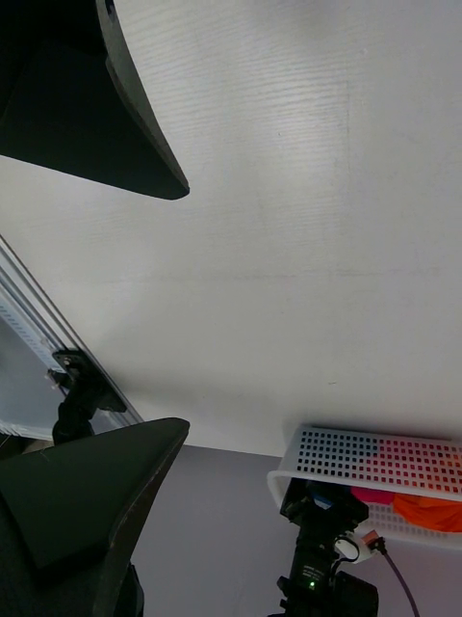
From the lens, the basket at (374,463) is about 0.59 m away.
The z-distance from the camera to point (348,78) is 0.28 m.
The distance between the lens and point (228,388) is 0.63 m.
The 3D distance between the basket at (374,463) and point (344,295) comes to 0.32 m.
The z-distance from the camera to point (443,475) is 0.56 m.
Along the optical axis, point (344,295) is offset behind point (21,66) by 0.36 m.
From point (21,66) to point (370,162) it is 0.31 m.
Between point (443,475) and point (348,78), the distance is 0.55 m.
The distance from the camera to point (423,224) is 0.35 m.
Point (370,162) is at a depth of 0.32 m.
